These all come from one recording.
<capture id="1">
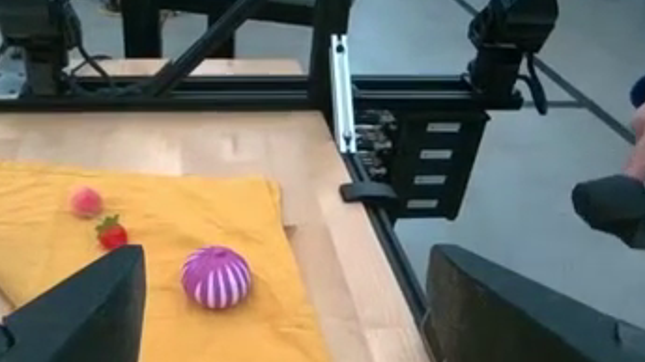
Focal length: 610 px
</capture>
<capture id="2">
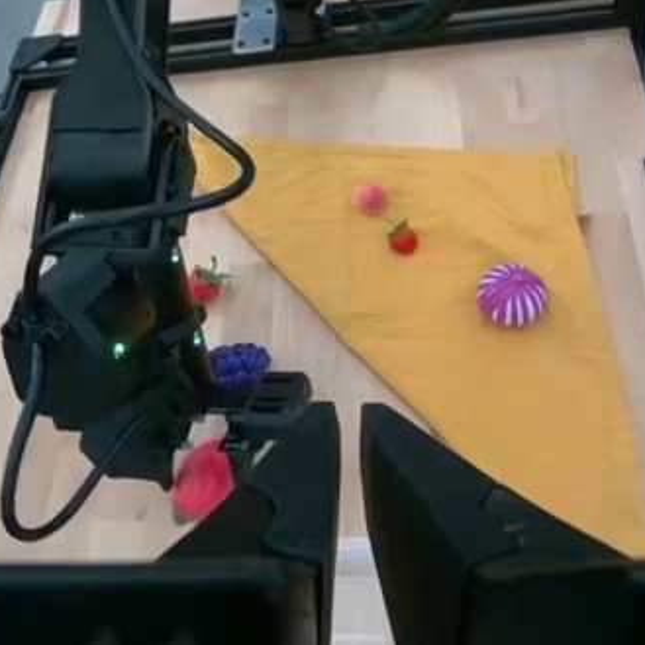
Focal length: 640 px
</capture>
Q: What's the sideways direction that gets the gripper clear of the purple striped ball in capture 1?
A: Right.
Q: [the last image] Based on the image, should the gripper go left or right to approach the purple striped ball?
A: Right.
